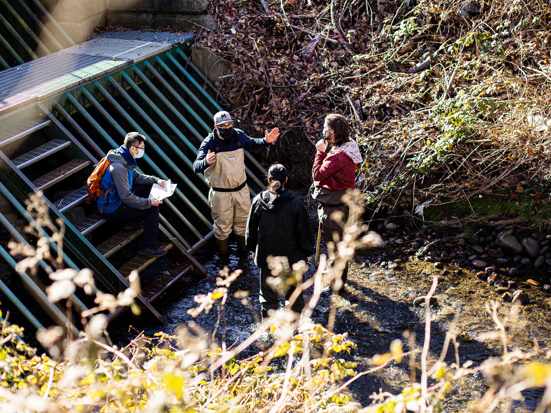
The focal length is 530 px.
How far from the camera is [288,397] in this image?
2.89m

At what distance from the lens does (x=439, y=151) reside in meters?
6.65

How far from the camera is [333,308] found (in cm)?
541

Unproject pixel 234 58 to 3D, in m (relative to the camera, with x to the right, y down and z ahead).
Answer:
(-0.68, -2.47, 8.86)

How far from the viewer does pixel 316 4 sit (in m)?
9.64

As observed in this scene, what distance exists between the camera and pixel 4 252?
16.9 ft

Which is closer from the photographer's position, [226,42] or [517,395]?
[517,395]

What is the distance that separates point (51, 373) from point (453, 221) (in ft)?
18.3

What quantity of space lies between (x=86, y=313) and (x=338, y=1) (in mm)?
8281

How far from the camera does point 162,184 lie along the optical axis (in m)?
6.10

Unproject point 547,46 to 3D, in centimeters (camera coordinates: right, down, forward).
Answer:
(377, -222, 731)

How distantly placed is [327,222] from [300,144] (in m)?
2.45

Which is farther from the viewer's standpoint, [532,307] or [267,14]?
[267,14]

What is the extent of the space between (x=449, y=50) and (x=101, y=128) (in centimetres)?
492

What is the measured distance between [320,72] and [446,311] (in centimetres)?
463

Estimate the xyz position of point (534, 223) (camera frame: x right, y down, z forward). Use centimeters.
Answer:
(321, 21, 654)

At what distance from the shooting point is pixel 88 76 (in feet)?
24.0

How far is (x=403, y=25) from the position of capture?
8252 millimetres

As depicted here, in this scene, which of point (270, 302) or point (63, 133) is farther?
point (63, 133)

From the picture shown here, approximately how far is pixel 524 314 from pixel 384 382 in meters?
1.88

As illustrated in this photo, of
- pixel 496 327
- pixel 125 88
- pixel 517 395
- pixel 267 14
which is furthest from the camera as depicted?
pixel 267 14

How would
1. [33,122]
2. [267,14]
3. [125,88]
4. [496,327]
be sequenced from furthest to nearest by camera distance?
[267,14] → [125,88] → [33,122] → [496,327]

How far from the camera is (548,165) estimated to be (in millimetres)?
6408
